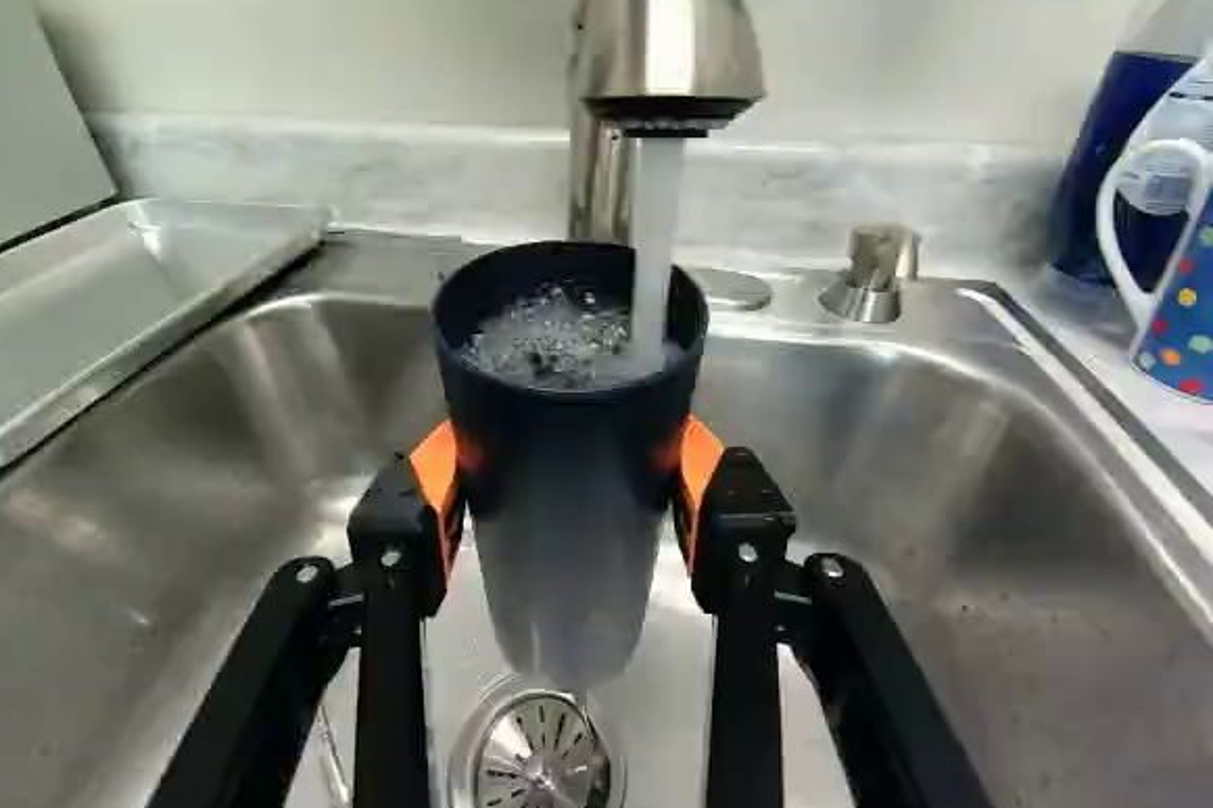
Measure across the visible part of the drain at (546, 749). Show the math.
Real span: about 10.0 cm
Opposite edges: (456, 749), (608, 749)
Apparent span = 608 - 456 = 152 px
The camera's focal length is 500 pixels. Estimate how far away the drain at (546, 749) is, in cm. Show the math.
Distance from the camera = focal length * real span / apparent span = 500 * 10.0 / 152 = 32.9 cm
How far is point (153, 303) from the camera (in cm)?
38.1
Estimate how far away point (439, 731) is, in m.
0.335
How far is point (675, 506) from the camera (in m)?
0.165
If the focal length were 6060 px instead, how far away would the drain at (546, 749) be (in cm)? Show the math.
Distance from the camera = focal length * real span / apparent span = 6060 * 10.0 / 152 = 398.7 cm
